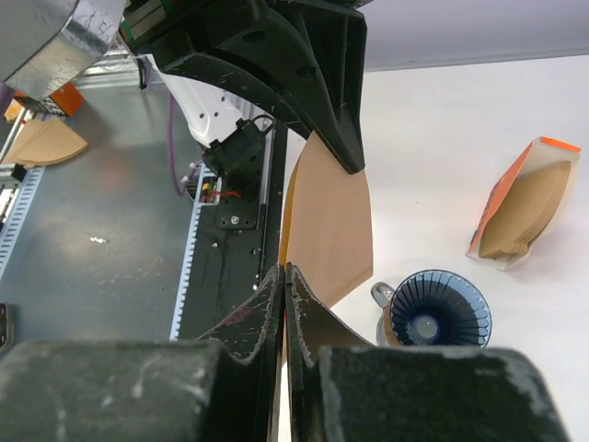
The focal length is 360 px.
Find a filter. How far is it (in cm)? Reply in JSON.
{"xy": [438, 308], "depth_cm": 41.3}
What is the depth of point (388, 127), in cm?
64.6
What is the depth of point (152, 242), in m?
0.617
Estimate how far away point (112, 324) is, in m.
0.565
